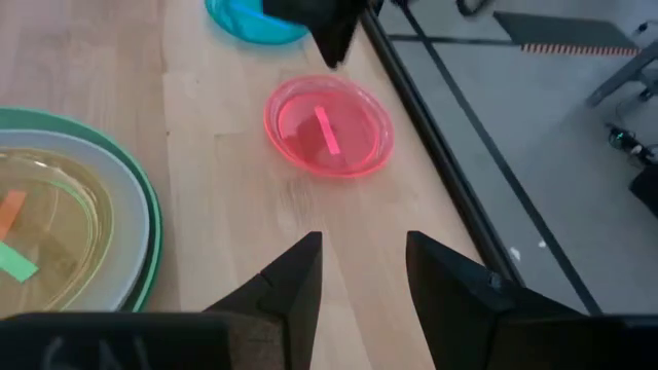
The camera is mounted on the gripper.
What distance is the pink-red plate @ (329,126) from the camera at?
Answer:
~405 mm
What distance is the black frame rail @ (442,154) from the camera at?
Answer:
~406 mm
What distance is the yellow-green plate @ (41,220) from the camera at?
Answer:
~245 mm
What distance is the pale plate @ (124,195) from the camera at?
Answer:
~255 mm
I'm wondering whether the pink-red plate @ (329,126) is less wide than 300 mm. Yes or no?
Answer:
yes
